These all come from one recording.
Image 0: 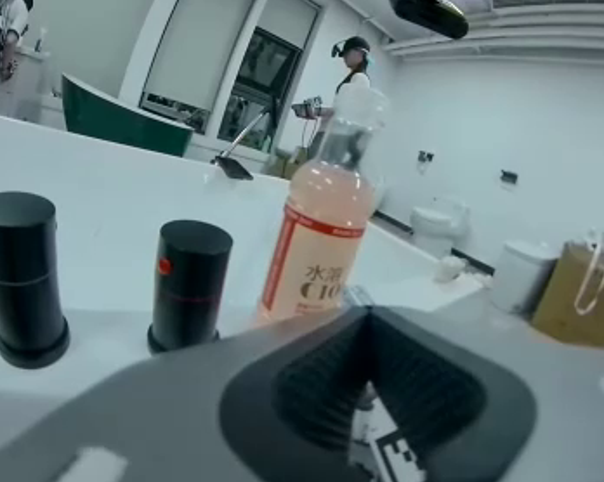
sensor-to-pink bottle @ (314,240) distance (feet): 0.6
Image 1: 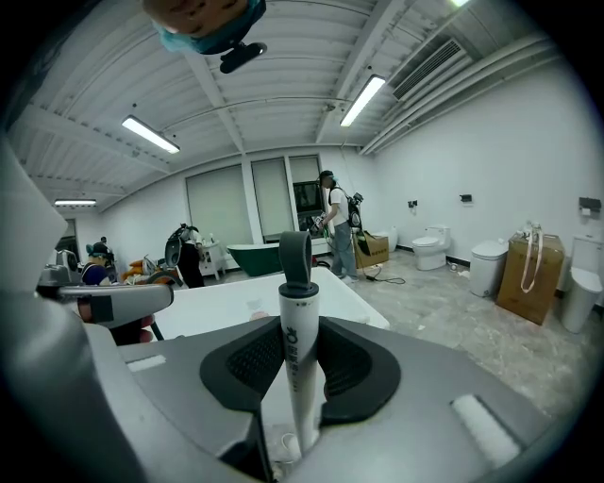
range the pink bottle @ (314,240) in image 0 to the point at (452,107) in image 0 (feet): 10.8
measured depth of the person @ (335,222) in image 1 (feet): 5.9
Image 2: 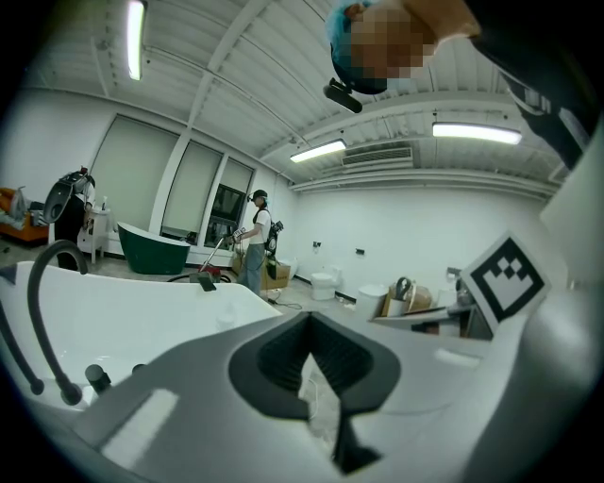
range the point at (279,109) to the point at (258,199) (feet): 4.7
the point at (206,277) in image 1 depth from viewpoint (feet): 9.2
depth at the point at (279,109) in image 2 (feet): 5.5
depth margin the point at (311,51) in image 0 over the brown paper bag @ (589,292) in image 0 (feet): 5.3
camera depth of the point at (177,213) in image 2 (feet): 7.2
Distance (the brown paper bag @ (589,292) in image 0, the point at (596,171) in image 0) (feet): 4.1
